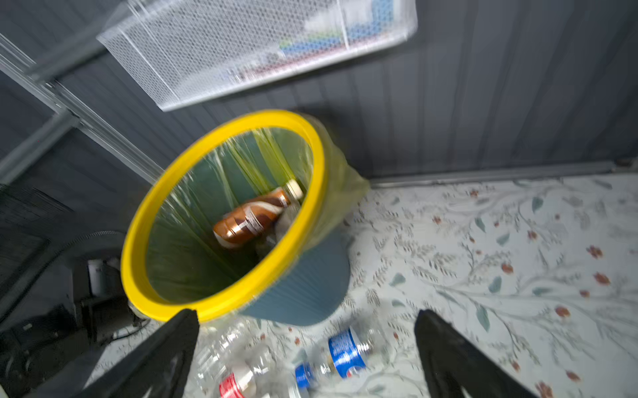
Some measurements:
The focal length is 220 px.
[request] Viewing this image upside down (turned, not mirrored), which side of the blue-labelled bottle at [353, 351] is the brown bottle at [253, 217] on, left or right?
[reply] right
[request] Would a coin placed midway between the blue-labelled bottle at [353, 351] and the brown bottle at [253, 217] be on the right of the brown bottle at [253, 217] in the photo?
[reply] yes
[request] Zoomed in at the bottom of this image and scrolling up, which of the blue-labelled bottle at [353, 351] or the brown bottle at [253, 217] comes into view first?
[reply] the blue-labelled bottle
